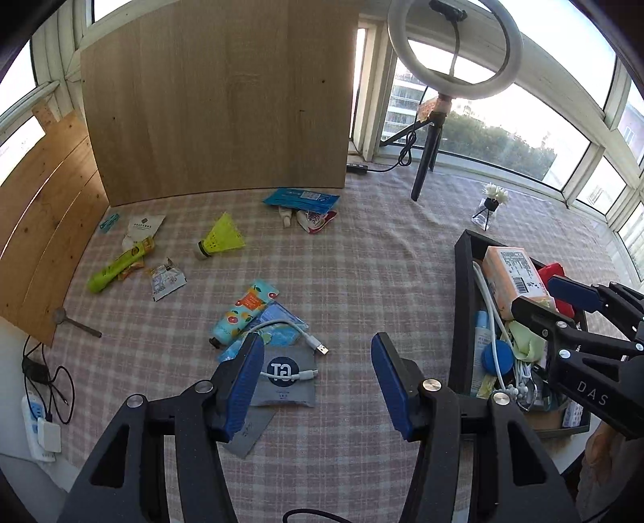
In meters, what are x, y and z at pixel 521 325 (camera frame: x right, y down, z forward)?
(0.280, 0.073, 0.253)

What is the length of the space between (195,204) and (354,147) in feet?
1.232

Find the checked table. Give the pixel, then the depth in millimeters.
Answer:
[342,262], 368 millimeters

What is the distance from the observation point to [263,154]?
404 millimetres

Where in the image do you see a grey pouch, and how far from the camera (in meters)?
[285,385], 0.266 meters

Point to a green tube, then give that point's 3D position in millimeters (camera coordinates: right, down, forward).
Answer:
(117,268), at (-338, -8, 318)

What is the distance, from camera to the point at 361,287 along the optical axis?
1.136 feet

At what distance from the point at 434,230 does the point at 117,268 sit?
1.853 feet

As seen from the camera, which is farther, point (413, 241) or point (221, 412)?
point (413, 241)

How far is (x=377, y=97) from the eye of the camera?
0.406 metres

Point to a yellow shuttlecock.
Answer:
(221, 237)

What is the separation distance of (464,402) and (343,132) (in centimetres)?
43.4

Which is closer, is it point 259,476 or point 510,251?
point 259,476

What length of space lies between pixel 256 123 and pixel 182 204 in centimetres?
21.0

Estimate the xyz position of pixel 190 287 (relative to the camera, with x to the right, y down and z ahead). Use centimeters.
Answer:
(-18.8, 2.1, 33.0)

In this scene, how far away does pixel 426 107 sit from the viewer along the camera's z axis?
348 millimetres

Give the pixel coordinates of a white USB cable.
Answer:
(314, 343)

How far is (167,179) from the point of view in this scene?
0.404 meters

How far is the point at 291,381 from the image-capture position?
0.884 feet

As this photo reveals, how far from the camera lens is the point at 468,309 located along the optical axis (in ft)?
0.937

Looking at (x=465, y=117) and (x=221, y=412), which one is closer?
(x=221, y=412)

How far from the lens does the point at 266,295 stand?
0.327 m

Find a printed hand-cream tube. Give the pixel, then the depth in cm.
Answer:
(244, 314), 30.2 cm
